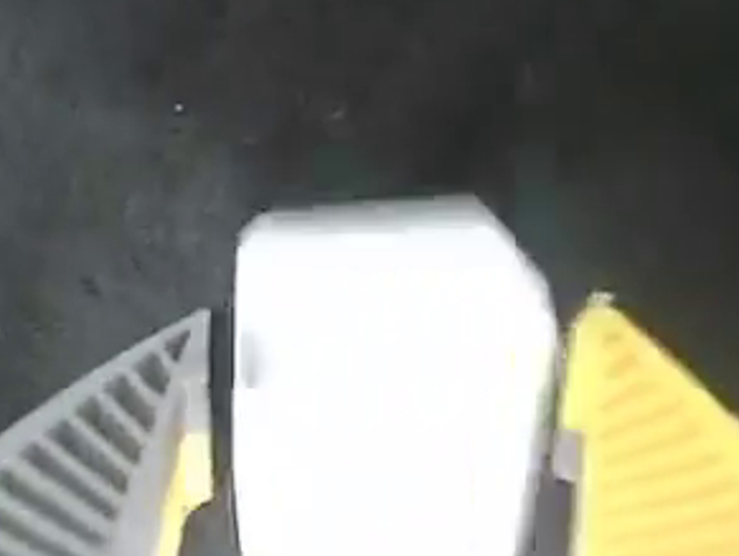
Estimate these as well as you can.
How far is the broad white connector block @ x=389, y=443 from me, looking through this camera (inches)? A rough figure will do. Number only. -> 5
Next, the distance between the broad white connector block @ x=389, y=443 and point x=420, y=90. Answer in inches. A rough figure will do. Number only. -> 2
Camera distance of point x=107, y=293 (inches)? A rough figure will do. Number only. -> 6
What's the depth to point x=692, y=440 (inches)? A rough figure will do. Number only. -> 4
